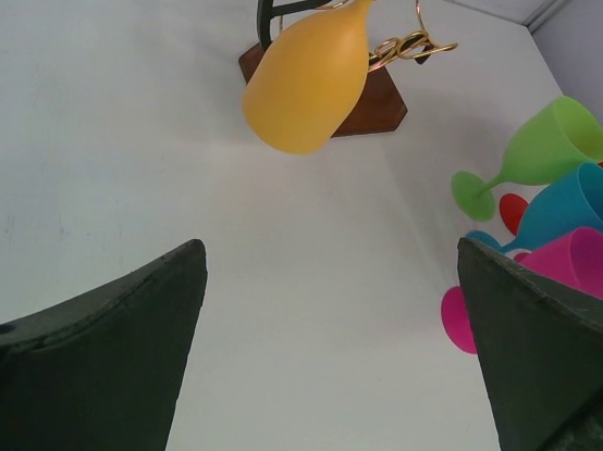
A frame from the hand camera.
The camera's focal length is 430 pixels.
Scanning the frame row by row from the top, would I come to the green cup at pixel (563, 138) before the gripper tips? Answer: Yes
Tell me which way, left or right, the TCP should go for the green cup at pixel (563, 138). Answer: Right
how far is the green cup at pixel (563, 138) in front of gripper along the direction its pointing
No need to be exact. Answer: 23 cm
